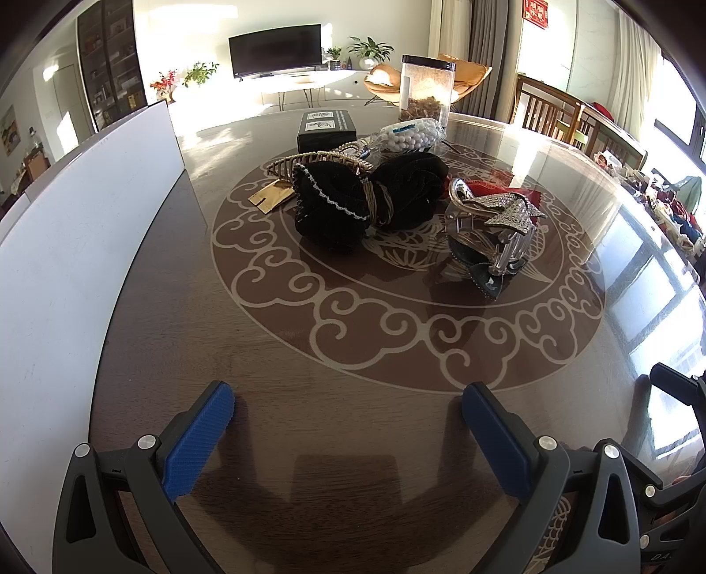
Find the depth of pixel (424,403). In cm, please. 11.1 cm
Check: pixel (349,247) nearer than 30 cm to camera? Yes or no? Yes
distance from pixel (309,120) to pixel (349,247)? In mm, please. 198 mm
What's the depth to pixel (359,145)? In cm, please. 21.3 cm
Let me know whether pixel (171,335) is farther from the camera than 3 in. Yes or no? Yes
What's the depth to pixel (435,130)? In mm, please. 186 mm
